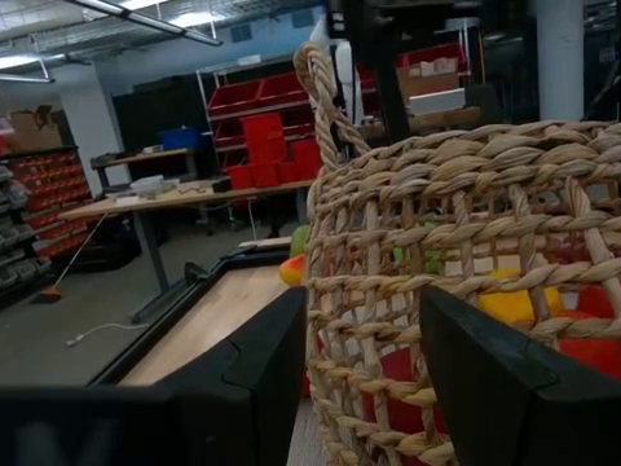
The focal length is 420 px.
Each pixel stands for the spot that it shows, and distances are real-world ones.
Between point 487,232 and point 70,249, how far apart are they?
4885 mm

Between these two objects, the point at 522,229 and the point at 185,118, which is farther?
the point at 185,118

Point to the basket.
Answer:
(500, 259)

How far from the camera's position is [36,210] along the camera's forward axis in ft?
13.623

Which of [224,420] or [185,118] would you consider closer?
[224,420]

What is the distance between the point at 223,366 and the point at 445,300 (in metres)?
0.053

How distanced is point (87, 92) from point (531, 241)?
5879mm

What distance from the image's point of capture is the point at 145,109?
4911mm

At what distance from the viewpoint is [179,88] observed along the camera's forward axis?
4.804m

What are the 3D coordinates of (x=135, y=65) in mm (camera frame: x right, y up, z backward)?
(-2059, 1976, -5050)

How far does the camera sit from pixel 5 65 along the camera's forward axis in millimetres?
4803

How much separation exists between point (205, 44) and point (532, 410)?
5.451 meters

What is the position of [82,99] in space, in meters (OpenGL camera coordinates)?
(-2.693, 1.584, -5.090)

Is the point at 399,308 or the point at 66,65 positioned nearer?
the point at 399,308

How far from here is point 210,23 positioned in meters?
4.782

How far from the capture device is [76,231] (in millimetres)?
4454

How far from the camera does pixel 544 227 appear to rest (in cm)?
14.2

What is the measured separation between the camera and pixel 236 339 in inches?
2.91
